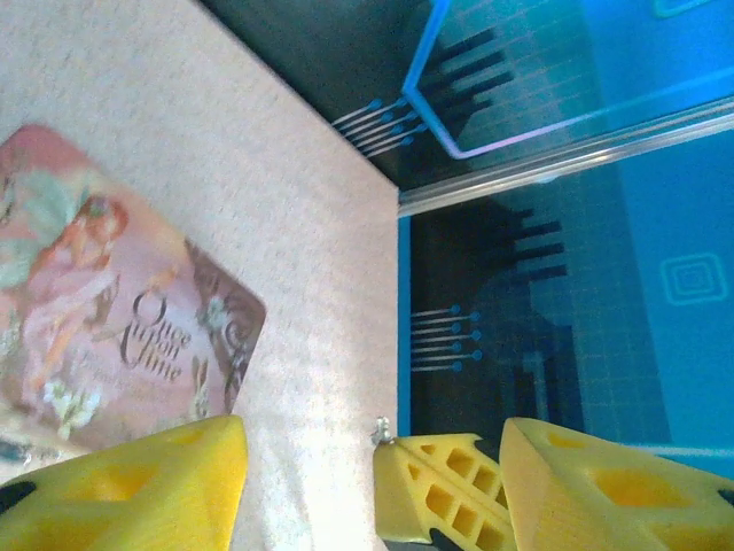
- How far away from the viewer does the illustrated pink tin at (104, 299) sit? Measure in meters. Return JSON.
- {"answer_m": 0.313}
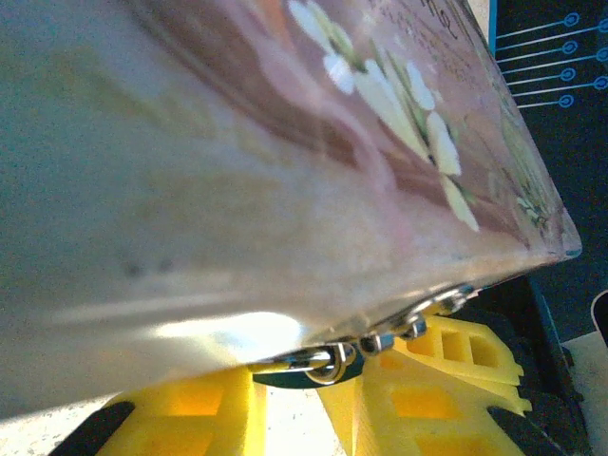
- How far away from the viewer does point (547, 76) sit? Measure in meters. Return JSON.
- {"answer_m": 0.540}
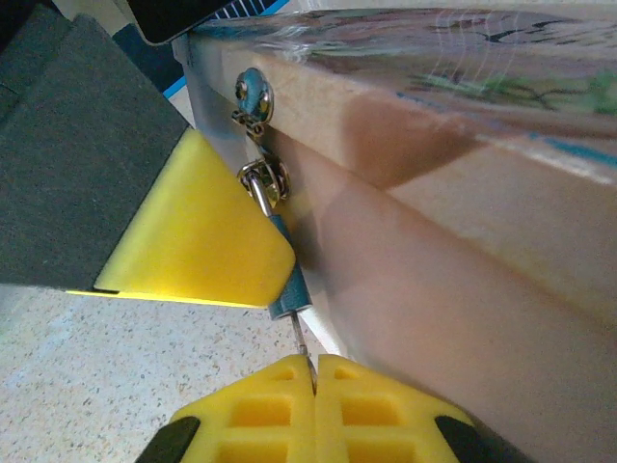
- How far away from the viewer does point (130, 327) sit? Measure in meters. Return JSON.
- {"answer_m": 0.288}
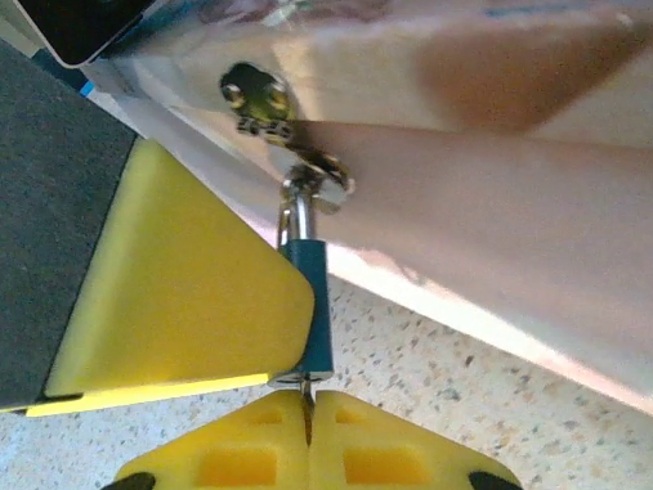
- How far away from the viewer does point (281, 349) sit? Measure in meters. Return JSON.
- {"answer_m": 0.079}
